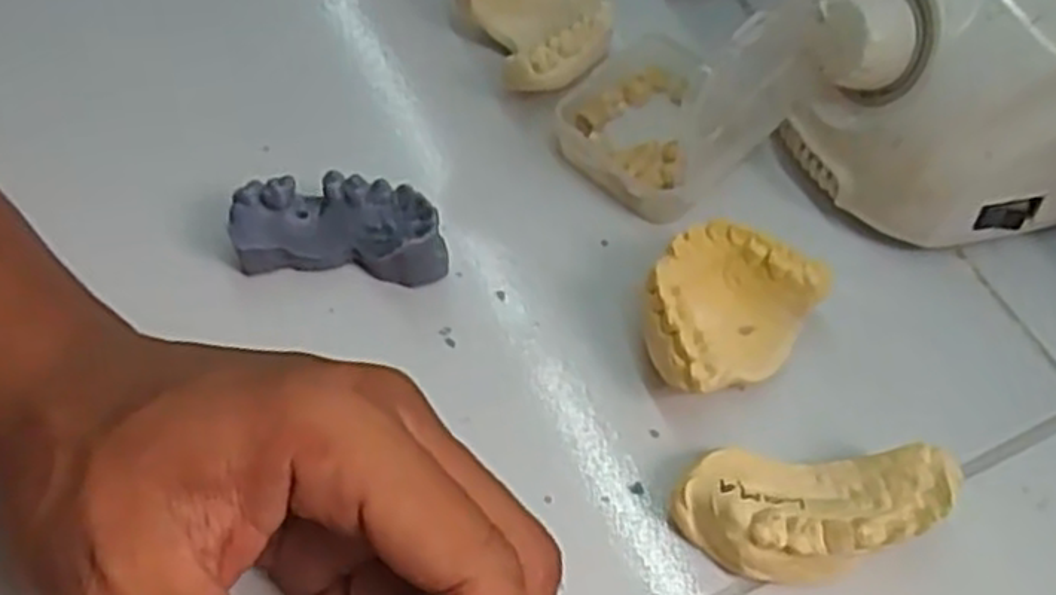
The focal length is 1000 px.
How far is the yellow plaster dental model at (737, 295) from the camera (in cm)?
29.3
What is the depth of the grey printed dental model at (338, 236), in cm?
31.6
